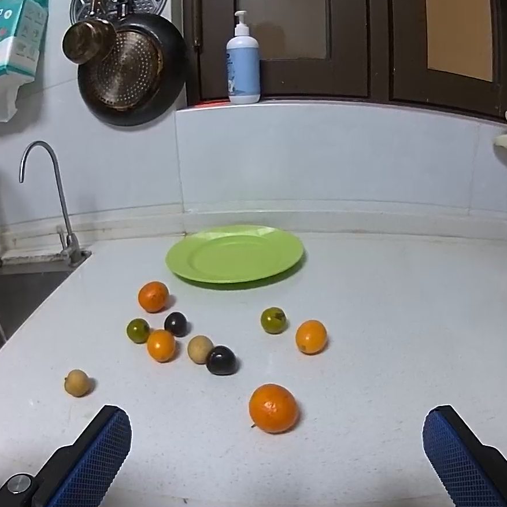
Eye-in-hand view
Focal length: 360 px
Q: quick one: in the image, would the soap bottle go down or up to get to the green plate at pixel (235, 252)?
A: down
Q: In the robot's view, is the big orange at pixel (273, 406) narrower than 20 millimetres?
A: no
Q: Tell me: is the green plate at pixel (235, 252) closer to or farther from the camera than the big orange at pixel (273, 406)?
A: farther
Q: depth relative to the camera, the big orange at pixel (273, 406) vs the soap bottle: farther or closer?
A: closer
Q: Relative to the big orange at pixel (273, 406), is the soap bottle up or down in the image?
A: up
